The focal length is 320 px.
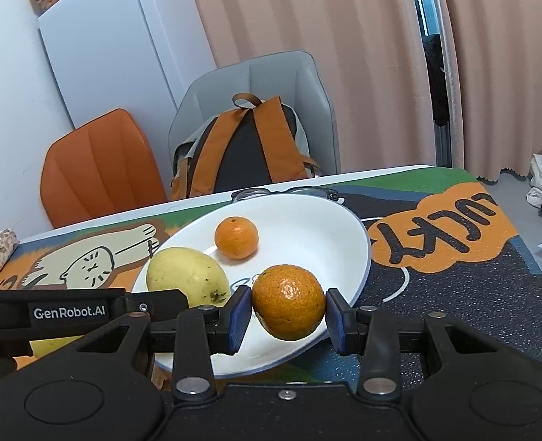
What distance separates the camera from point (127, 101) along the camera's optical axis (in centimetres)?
101.4

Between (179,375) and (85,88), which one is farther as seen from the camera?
(85,88)

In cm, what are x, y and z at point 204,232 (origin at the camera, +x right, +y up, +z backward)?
(-6.8, -1.3, -32.4)

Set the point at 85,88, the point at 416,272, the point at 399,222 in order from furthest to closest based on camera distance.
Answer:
the point at 85,88
the point at 399,222
the point at 416,272

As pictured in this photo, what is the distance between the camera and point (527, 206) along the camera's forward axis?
1.192 meters

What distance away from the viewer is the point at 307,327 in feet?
0.411

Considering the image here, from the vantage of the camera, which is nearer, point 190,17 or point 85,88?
point 85,88

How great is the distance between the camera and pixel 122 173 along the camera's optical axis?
1032 mm

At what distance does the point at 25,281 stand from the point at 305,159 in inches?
23.72

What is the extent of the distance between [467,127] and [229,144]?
123.5 centimetres

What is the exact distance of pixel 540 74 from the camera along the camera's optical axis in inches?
40.63

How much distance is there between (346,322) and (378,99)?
1.425 meters

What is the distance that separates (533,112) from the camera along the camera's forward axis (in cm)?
115.4

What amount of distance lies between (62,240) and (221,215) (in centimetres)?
41.2

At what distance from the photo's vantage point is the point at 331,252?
0.264 m

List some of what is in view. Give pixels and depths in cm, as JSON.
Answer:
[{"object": "white ceramic plate", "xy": [312, 229], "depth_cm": 29.1}, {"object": "round orange mandarin", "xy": [287, 301], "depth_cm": 12.4}]

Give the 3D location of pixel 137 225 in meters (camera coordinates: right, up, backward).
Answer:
(-0.209, -0.008, -0.470)

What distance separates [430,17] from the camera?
1145mm
